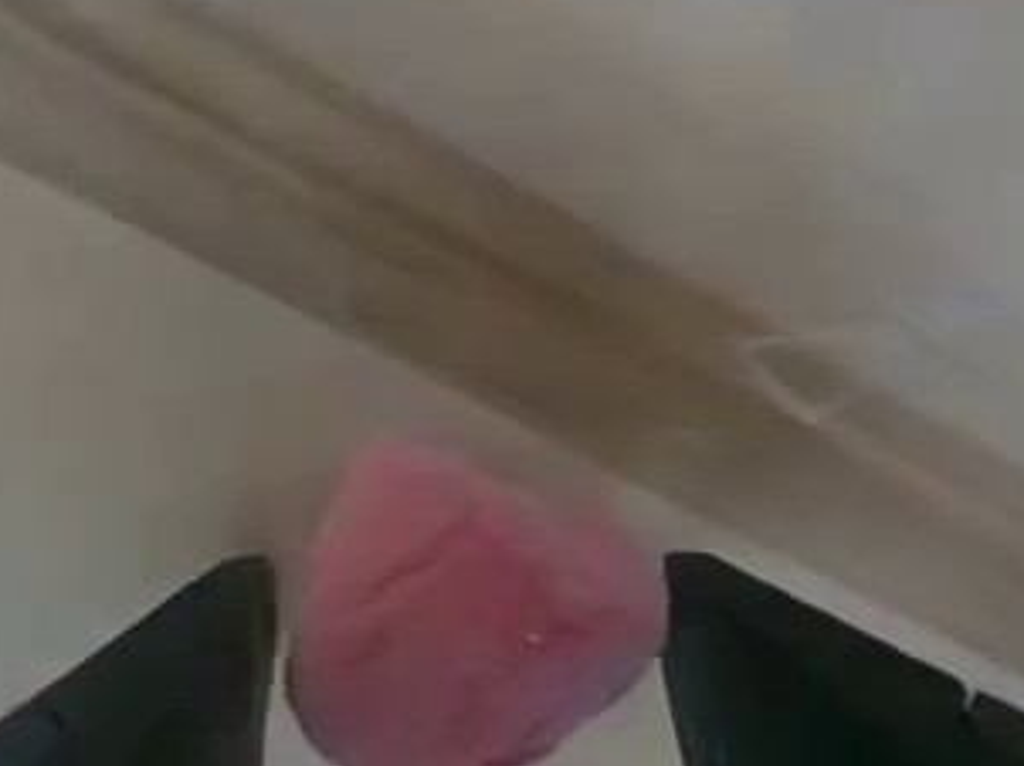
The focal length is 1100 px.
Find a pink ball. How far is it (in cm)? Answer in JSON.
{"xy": [479, 625], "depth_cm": 9.4}
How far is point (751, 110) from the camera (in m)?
0.098
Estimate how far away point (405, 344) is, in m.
0.103
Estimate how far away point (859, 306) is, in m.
0.104
